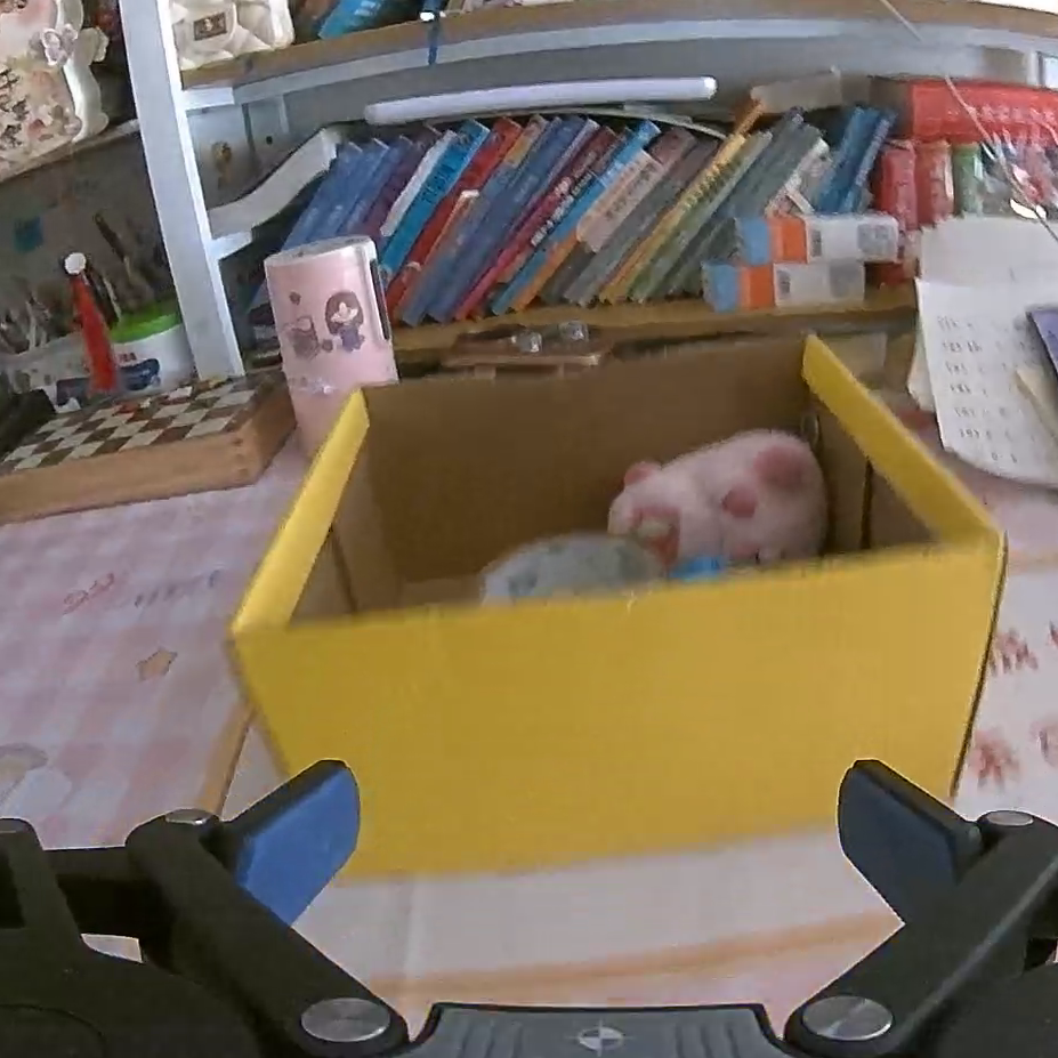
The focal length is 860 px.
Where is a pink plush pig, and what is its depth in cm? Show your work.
Position in the image: (749, 498)
Endpoints: (611, 506), (825, 492)
Span in pixels = sqrt((825 - 611)^2 + (506 - 492)^2) = 214 px
Physical span: about 10.4 cm
Distance from the camera = focal length * physical span / span in pixels = 860 * 10.4 / 214 = 41.8 cm
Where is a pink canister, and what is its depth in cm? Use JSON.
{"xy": [330, 313], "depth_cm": 57.0}
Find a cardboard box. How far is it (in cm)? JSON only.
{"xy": [667, 715], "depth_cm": 26.1}
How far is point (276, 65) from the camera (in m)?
0.600
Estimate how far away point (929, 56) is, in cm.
79.7
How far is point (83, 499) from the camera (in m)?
0.617
